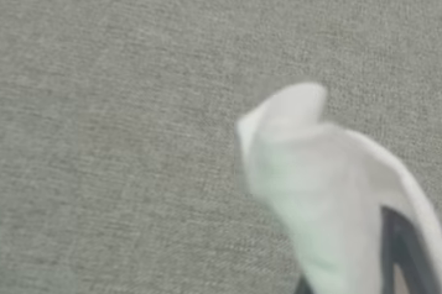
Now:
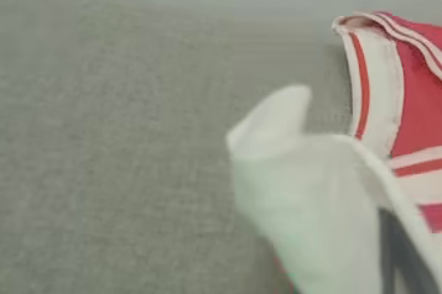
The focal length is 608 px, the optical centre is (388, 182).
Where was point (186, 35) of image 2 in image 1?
out of view
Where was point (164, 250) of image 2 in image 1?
out of view
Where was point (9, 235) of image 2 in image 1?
out of view
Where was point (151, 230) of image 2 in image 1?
out of view
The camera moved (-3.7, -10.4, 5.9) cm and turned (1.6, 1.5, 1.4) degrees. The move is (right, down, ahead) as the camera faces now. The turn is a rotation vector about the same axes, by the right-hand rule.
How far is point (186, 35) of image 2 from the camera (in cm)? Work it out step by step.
Match in image 1: out of view, so can't triangulate
Depth by eye ≈ 28.5 cm
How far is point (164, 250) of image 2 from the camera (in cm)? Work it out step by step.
Match in image 1: out of view, so can't triangulate
Depth by eye ≈ 18.4 cm
